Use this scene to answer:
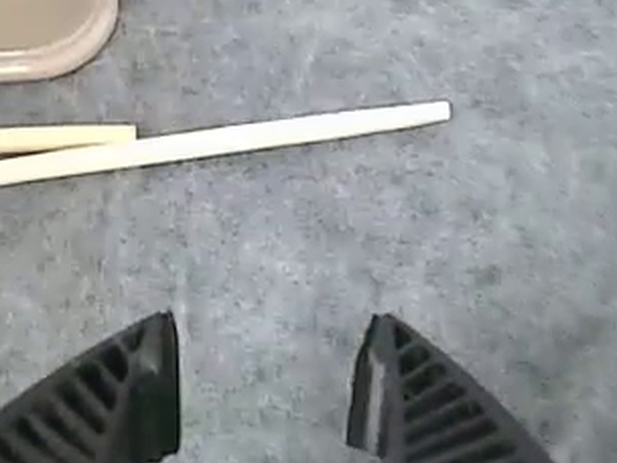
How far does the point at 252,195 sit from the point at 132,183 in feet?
0.088

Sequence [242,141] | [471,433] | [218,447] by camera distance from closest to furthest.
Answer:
1. [471,433]
2. [218,447]
3. [242,141]

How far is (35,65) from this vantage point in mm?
206

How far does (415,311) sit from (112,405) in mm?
85

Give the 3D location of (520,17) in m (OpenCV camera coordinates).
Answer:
(0.049, -0.050, 0.214)

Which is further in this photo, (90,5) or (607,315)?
(90,5)

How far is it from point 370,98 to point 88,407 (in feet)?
0.382

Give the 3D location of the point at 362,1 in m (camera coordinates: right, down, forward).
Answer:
(0.013, -0.055, 0.217)

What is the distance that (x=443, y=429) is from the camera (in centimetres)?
10.9

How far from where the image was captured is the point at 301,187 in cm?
19.7

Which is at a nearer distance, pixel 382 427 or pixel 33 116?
pixel 382 427

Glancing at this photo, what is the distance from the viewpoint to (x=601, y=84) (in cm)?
20.5

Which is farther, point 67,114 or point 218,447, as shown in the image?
point 67,114

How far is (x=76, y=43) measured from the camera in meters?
0.207

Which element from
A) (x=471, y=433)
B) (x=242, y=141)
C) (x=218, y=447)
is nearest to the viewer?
(x=471, y=433)

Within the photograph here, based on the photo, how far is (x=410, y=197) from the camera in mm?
196

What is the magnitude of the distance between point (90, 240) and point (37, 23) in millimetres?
51

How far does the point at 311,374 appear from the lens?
0.593 feet

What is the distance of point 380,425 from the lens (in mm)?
115

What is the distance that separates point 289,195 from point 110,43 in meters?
0.059

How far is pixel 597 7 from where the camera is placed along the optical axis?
8.43 inches

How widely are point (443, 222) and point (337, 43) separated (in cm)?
5.1

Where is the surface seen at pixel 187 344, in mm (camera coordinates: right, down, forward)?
(-24, 23, 184)
